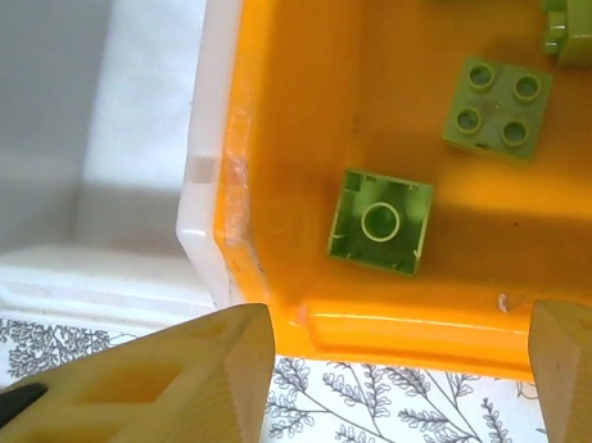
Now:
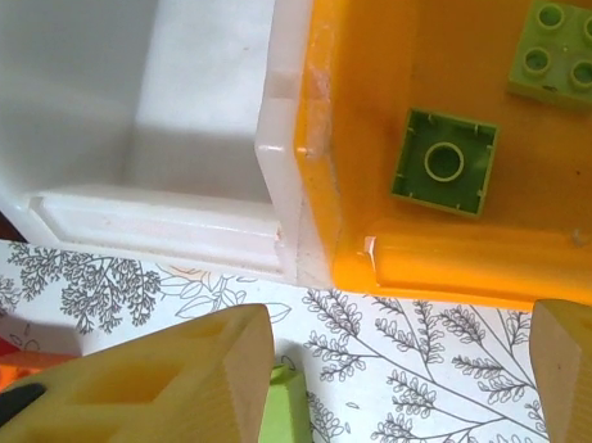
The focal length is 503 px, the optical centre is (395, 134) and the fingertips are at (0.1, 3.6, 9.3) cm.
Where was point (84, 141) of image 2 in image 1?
[26, 204]
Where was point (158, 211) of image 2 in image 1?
[97, 281]
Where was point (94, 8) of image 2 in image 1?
[32, 70]
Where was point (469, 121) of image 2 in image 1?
[403, 182]
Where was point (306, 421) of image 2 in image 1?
out of view
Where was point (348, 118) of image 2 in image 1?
[272, 196]
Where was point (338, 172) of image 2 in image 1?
[260, 253]
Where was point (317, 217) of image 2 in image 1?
[245, 294]
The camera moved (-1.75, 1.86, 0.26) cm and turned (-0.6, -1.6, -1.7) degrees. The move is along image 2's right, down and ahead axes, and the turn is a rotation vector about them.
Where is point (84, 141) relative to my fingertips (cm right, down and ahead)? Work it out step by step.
In image 1: (26, 204)
Lens distortion: small
Corrected for the turn = (26, 204) rotated by (0.6, 1.6, 1.7) degrees = (46, 187)
Parallax in y = 187 - 141 = 46 px
Pixels from centre = 187 - 134 = 53 px
Depth = (focal length * move down - pixels from centre * move ahead) / parallax = (503 * 1.86 - 53 * 0.26) / 46 = (935.58 - 13.78) / 46 = 921.8 / 46 = 20.0 cm
Right of the camera = (x - centre x) * depth / focal length = (84 - 395) * 20.0 / 503 = -12.4 cm
Down from the camera = (y - centre y) * depth / focal length = (141 - 134) * 20.0 / 503 = 0.3 cm
From the fingertips = (right, down, depth) - fingertips = (-12.4, 0.3, 20.0) - (0.1, 3.6, 9.3) = (-12.5, -3.3, 10.7) cm
If I closed now, would that point be between the fingertips? no
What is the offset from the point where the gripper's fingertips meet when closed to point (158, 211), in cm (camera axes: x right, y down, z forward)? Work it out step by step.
In image 1: (97, 281)
Lens distortion: small
Corrected for the turn = (97, 281) rotated by (0.6, 1.6, 1.7) degrees = (112, 264)
Parallax in y = 264 - 211 = 53 px
Pixels from centre = 264 - 134 = 130 px
Depth = (focal length * move down - pixels from centre * move ahead) / parallax = (503 * 1.86 - 130 * 0.26) / 53 = (935.58 - 33.8) / 53 = 901.78 / 53 = 17.0 cm
Right of the camera = (x - centre x) * depth / focal length = (158 - 395) * 17.0 / 503 = -8.0 cm
Down from the camera = (y - centre y) * depth / focal length = (211 - 134) * 17.0 / 503 = 2.6 cm
From the fingertips = (right, down, depth) - fingertips = (-8.0, 2.6, 17.0) - (0.1, 3.6, 9.3) = (-8.1, -1.0, 7.7) cm
If I closed now, would that point be between the fingertips? no
